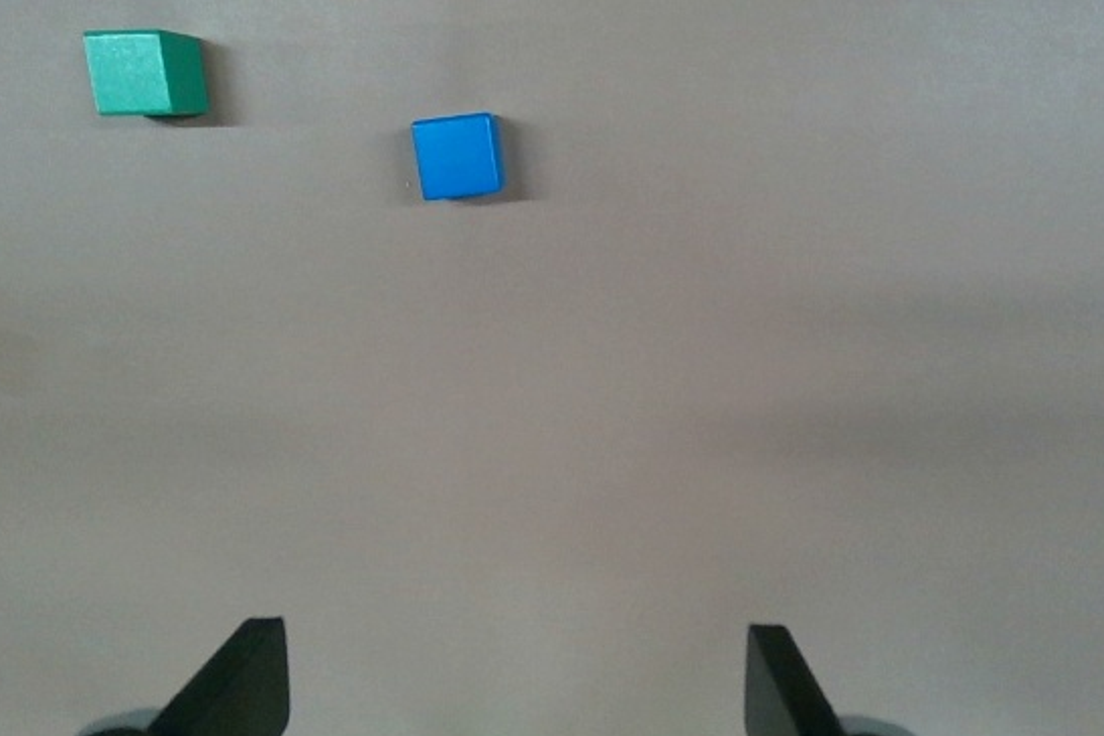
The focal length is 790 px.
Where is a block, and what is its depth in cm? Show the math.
Pixel: (148, 71)
Edges: (145, 31), (145, 114)
Span in pixels = 114 - 31 = 83 px
True span ≈ 4.9 cm
Depth = focal length * true span / span in pixels = 790 * 4.9 / 83 = 46.6 cm
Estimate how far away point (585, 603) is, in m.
0.638
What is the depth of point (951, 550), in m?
0.620
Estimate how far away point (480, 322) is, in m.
0.572
